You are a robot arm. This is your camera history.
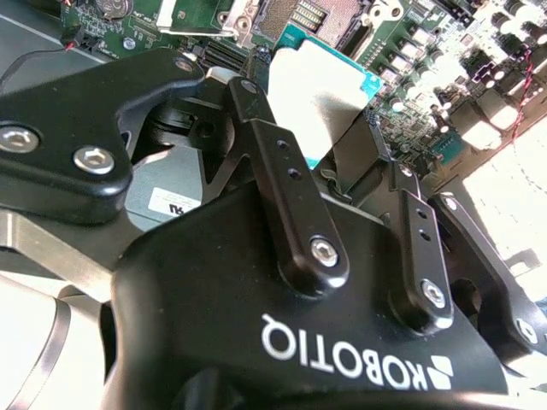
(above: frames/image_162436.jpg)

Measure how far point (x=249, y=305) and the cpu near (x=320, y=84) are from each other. 12.5 cm.
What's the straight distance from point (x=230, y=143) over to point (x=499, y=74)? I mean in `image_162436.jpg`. 21.7 cm.
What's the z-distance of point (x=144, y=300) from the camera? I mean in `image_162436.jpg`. 6.0 cm.
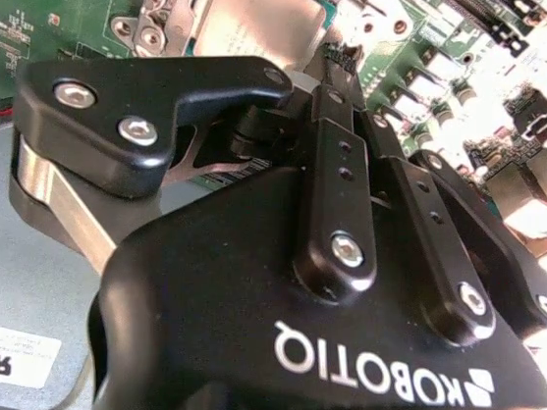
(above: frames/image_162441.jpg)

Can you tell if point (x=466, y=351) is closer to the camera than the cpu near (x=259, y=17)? Yes.
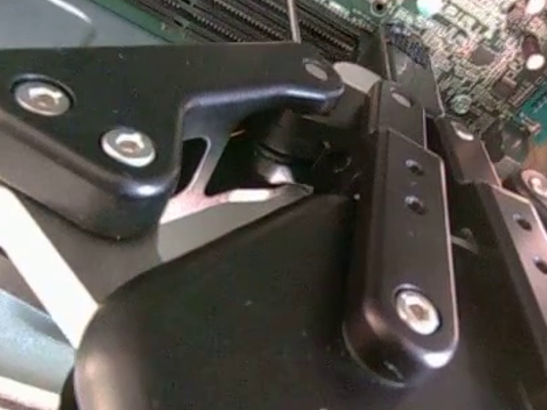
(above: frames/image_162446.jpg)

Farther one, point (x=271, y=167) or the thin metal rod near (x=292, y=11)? The thin metal rod near (x=292, y=11).
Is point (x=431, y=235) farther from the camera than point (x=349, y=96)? No.
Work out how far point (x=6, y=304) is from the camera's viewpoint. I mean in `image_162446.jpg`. 31.5 cm.
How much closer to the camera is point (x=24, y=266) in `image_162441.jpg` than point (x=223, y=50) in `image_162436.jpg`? 6.4 cm.
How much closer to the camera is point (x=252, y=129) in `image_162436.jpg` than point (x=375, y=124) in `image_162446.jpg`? 2.3 cm.
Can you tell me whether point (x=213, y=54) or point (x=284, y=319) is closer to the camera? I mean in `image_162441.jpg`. Point (x=284, y=319).
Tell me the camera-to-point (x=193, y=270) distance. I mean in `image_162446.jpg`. 7.5 cm.
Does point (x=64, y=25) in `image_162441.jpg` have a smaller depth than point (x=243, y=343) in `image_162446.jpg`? No.
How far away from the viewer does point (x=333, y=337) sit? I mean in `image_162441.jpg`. 6.9 cm.
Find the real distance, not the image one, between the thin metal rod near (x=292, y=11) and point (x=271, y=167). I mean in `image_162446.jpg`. 7.9 cm.
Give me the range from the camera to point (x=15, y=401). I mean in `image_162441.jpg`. 12.8 cm.
